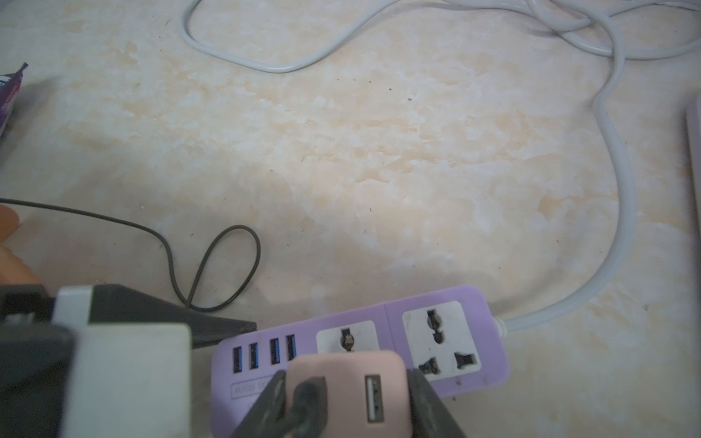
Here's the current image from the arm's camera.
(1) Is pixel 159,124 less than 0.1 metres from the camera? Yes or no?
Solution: No.
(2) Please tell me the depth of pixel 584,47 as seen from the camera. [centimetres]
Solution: 23.1 centimetres.
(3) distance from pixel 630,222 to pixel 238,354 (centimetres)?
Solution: 27.0 centimetres.
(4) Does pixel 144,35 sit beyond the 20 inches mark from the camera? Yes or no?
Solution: No.
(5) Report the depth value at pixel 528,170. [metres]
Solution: 0.192 metres.
